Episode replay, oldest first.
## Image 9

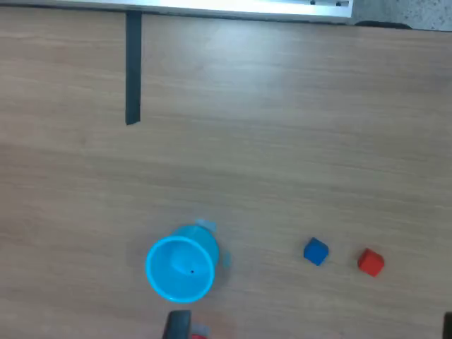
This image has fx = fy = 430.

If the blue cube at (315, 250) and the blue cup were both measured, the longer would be the blue cup.
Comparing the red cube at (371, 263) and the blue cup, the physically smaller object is the red cube.
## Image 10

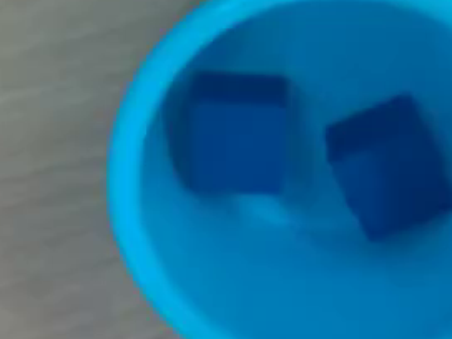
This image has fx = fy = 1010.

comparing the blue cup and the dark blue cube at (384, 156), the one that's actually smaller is the dark blue cube.
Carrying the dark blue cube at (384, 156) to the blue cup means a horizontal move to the left in the frame.
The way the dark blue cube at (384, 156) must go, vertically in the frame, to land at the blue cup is down.
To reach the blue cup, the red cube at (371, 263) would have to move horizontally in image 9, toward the left.
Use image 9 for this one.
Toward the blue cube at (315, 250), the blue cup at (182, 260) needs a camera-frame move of 194 mm right, 29 mm up and 67 mm back.
